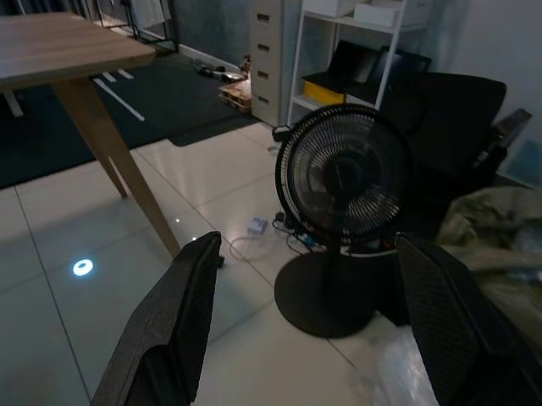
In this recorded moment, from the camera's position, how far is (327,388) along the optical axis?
32.97 inches

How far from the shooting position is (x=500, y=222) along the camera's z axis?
2.372ft

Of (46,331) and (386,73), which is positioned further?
(386,73)

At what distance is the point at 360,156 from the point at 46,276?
1.026 metres

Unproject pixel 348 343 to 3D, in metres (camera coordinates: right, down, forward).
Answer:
(0.213, 0.382, 0.929)

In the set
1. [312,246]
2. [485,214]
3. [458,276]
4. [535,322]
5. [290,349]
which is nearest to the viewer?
[458,276]

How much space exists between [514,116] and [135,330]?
1.435m

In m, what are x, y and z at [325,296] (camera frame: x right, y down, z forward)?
(0.168, 0.282, 1.035)

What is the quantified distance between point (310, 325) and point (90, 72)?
2.631 ft

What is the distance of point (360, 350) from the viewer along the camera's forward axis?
914 mm

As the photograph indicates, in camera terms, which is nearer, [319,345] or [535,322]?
[535,322]

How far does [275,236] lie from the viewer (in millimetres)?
1257

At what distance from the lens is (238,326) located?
966mm

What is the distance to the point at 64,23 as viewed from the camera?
2.953ft

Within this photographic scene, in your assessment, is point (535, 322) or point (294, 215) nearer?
point (535, 322)

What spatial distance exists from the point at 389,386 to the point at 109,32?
3.283 feet

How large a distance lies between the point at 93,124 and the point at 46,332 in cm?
60.9

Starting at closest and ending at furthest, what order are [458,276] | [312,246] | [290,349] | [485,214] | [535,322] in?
[458,276] < [535,322] < [485,214] < [290,349] < [312,246]

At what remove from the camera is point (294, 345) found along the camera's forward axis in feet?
3.035

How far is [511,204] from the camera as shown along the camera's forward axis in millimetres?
726

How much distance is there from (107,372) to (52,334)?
1092 mm

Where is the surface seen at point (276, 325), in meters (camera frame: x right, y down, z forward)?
(0.019, 0.346, 0.973)

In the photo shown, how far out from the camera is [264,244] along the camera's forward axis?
122.1 cm
